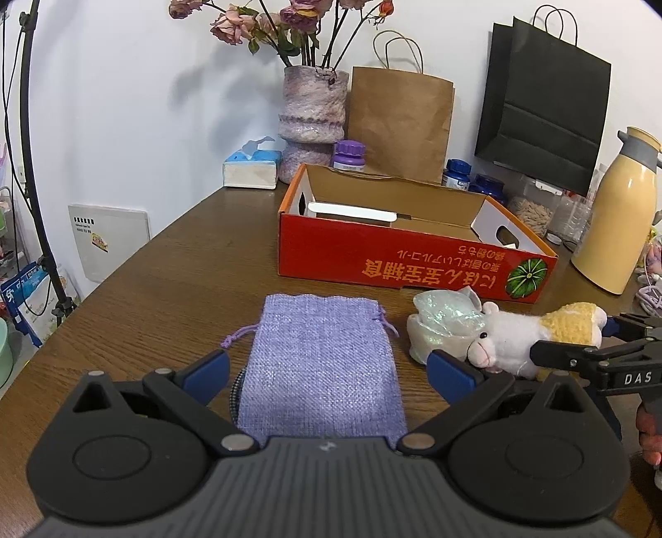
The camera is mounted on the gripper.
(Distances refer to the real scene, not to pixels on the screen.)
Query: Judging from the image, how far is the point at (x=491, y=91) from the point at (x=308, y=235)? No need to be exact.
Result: about 524 mm
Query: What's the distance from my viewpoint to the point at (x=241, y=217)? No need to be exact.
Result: about 438 mm
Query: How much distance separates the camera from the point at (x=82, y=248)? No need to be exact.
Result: about 894 mm
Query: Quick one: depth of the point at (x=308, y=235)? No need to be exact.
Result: about 287 mm
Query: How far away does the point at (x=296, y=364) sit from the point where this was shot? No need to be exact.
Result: about 191 mm
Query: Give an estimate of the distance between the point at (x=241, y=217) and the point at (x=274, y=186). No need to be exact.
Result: about 144 mm
